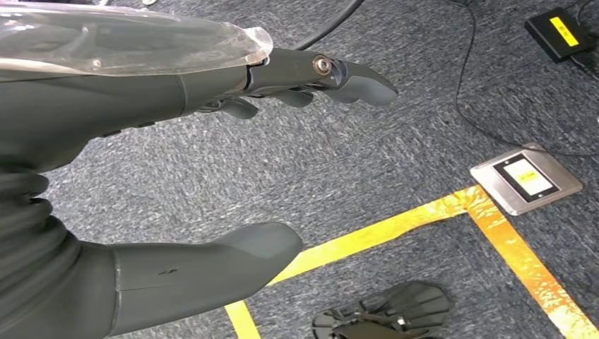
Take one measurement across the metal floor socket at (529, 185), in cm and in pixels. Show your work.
True span ≈ 10.4 cm
Endpoints: (515, 151), (538, 207)
Span in pixels = √((538 - 515)² + (207 - 151)²) = 61 px
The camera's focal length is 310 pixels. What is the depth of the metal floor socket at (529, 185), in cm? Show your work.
Depth = focal length × true span / span in pixels = 310 × 10.4 / 61 = 52.9 cm
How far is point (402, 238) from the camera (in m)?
0.552
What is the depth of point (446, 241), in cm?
53.5
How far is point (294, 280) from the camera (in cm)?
58.7
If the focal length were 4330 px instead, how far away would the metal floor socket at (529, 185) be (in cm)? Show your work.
Depth = focal length × true span / span in pixels = 4330 × 10.4 / 61 = 738.2 cm
